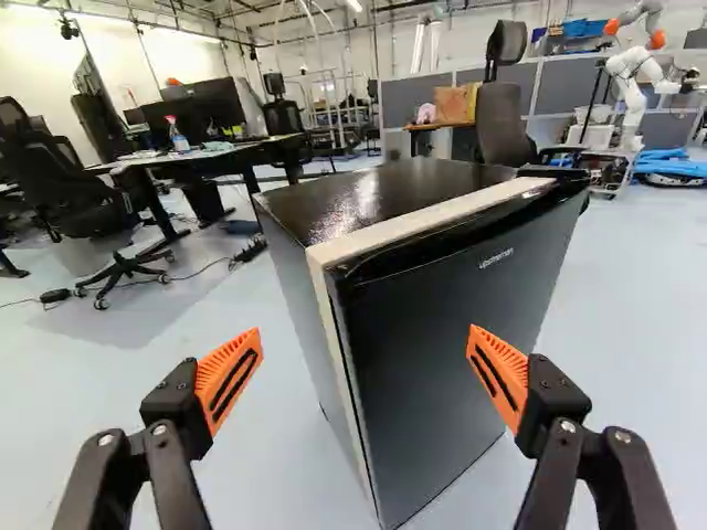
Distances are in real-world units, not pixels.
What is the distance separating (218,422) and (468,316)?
0.352m

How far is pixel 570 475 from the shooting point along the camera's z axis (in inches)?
3.46

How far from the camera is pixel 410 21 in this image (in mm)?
6007

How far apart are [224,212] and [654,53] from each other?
15.512ft

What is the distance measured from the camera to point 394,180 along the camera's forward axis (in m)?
0.526

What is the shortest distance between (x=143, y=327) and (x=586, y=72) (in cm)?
454.9

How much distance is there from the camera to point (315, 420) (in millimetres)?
937

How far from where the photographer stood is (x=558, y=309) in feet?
4.194

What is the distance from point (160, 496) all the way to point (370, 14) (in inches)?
327.12

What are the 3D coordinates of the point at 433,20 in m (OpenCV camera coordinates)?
(0.820, -3.032, 3.061)

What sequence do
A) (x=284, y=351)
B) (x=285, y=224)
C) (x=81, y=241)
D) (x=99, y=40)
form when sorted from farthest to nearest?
(x=99, y=40) > (x=81, y=241) > (x=284, y=351) > (x=285, y=224)

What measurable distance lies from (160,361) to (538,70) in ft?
13.734

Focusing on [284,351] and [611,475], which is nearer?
[611,475]

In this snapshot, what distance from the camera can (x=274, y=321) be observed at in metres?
1.420

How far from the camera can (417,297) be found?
1.035 feet

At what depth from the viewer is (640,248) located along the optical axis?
1.668m

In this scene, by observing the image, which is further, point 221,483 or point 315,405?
point 315,405

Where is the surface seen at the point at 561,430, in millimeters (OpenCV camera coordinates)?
(78, 61, 102)

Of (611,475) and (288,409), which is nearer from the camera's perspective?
(611,475)

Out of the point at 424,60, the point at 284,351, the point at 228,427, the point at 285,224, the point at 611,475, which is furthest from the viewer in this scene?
the point at 424,60

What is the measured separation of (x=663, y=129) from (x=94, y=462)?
14.926ft

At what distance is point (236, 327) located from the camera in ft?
4.640

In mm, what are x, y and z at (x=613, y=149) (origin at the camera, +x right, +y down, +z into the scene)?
(2246, -1141, 2320)
